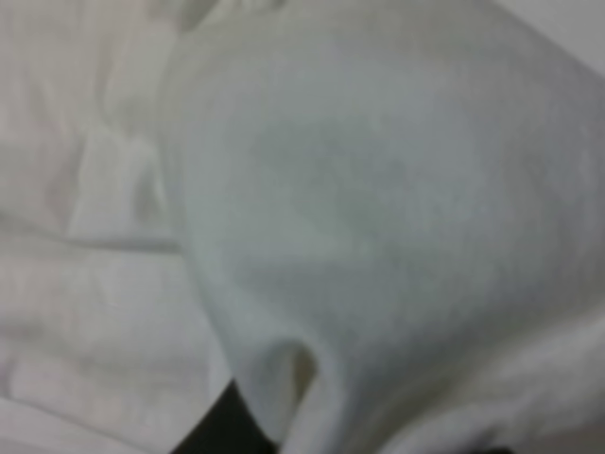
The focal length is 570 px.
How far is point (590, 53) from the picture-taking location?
179 mm

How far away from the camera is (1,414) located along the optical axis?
0.22 m
